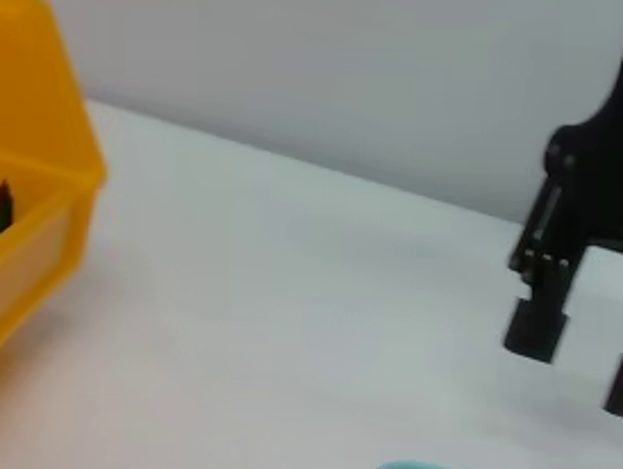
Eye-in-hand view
depth of the spot at pixel column 78, row 196: 502 millimeters
depth of the spot at pixel column 476, row 363: 590 millimeters
depth of the spot at pixel column 417, row 199: 799 millimeters
depth of the spot at pixel column 171, row 1: 836 millimeters
depth of the spot at pixel column 617, row 178: 483 millimeters
depth of the spot at pixel column 303, row 219: 717 millimeters
camera-to-spot at pixel column 517, row 369 distance: 591 millimeters
